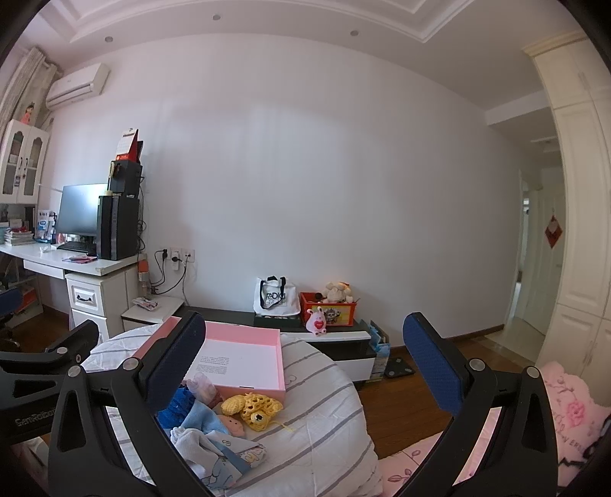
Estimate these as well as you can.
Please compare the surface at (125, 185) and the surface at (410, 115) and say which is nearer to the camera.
the surface at (125, 185)
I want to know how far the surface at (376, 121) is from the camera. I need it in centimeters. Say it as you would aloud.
one hundred sixty-three centimetres
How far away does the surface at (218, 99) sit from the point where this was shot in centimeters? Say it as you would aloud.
one hundred forty-two centimetres
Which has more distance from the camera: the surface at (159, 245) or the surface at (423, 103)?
the surface at (423, 103)
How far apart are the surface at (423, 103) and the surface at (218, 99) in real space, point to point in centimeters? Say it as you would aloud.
one hundred seventy-nine centimetres
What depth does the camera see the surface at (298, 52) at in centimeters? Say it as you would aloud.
one hundred forty-eight centimetres
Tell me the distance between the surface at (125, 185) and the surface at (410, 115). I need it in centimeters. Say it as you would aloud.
two hundred twenty-seven centimetres
